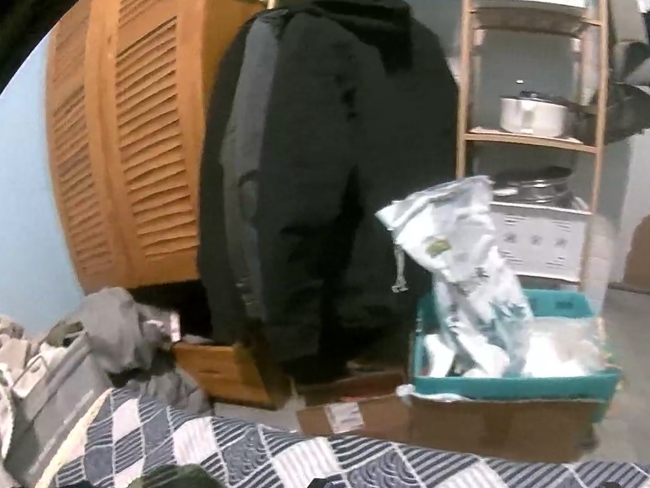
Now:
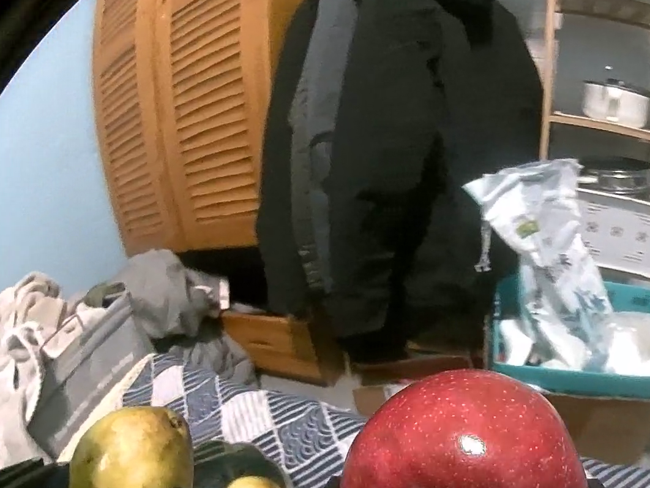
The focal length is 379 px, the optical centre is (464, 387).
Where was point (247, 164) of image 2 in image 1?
[187, 202]
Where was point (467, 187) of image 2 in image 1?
[378, 215]
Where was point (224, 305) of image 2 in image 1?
[175, 338]
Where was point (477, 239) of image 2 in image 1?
[393, 261]
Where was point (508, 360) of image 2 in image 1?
[431, 373]
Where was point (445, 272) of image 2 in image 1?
[371, 294]
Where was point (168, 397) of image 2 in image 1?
[126, 429]
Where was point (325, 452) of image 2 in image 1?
[262, 468]
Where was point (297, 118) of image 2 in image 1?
[227, 157]
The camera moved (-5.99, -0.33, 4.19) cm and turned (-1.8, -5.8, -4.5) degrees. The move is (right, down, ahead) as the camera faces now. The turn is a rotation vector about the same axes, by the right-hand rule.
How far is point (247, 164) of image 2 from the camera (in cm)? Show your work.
Same point in image 1: (187, 202)
Lens distortion: too large to triangulate
Estimated depth ~ 59.4 cm
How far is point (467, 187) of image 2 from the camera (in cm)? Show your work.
Same point in image 1: (378, 215)
Lens distortion: too large to triangulate
Estimated depth ~ 49.4 cm
